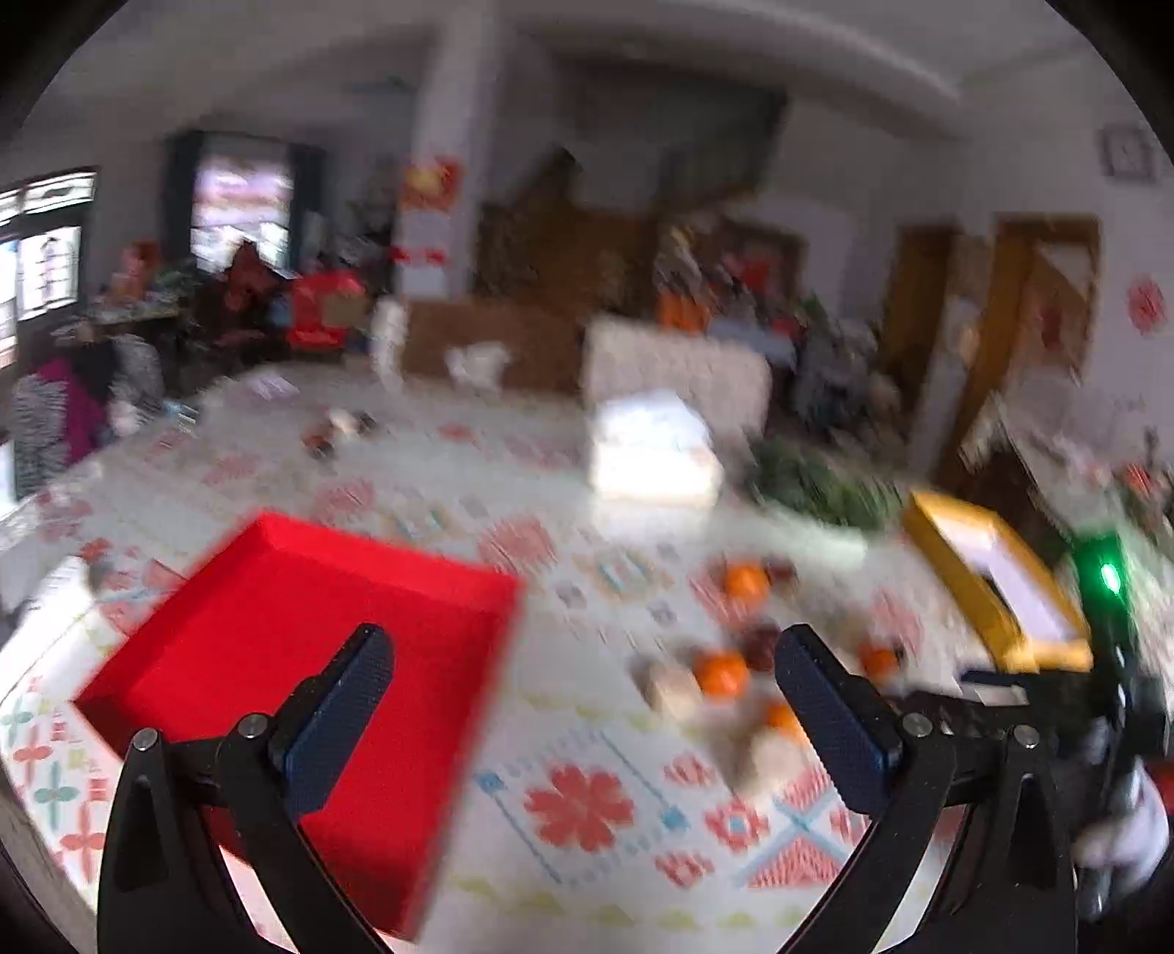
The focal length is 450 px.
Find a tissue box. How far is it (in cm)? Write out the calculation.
Position in the image: (625, 472)
Edges: (650, 503), (658, 448)
Apparent size = sqrt((658 - 650)**2 + (503 - 448)**2) = 56 px
Physical size ~ 6.0 cm
Depth = focal length * physical size / apparent size = 450 * 6.0 / 56 = 48.2 cm
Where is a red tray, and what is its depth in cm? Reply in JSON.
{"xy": [275, 604], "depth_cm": 26.6}
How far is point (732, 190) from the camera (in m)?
3.783
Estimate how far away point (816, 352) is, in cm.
355.7
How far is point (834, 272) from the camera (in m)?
3.916
